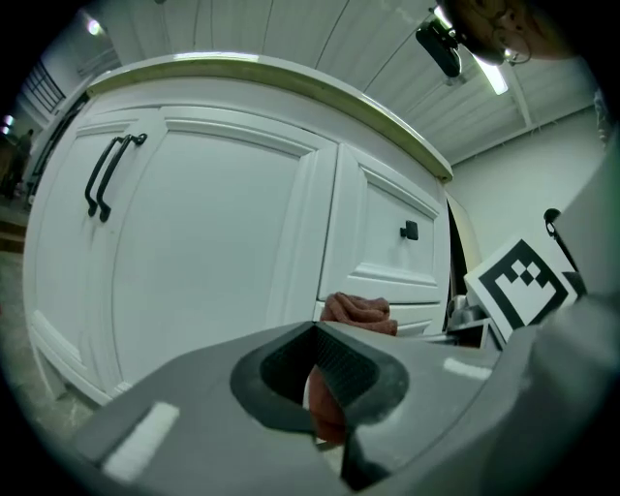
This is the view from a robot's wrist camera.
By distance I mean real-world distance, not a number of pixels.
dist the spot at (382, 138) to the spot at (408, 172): 90 millimeters
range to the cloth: 122 millimeters
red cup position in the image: no red cup in view
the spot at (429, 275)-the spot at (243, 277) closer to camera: the spot at (243, 277)
